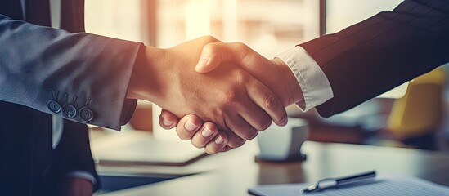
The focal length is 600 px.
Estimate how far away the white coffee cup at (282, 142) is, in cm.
138.4
